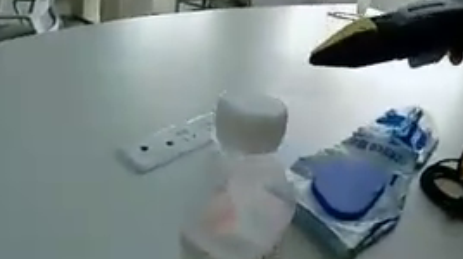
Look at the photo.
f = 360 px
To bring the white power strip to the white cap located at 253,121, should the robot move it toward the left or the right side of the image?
Right.
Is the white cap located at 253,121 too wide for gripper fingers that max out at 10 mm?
Yep.
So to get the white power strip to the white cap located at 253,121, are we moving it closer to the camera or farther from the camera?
Closer.
